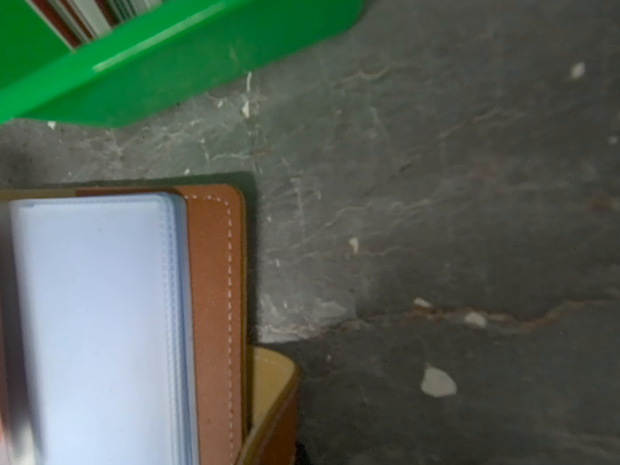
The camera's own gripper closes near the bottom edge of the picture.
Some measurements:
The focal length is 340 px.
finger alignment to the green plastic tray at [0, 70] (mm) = left: 59, then up: 90
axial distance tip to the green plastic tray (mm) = 24
